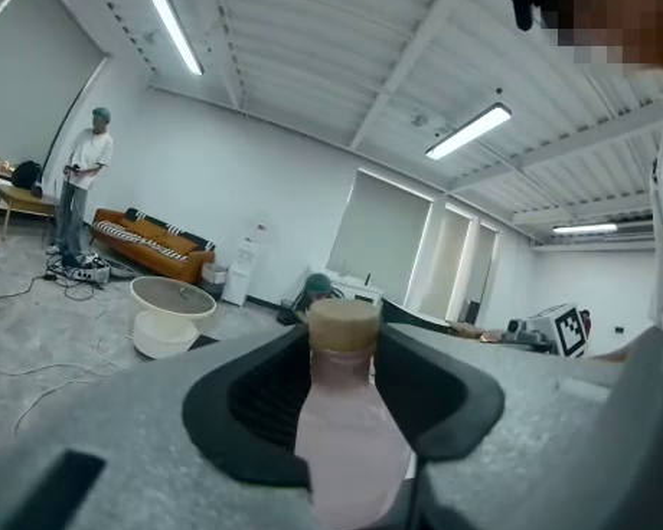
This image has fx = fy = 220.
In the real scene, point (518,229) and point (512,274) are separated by 1.03 m, point to point.
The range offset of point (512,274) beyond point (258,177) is 1.03 m.
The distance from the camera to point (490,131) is 1.80 m.
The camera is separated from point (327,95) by 2.17 m.
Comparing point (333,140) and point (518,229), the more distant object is point (518,229).
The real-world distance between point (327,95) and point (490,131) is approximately 2.04 m.
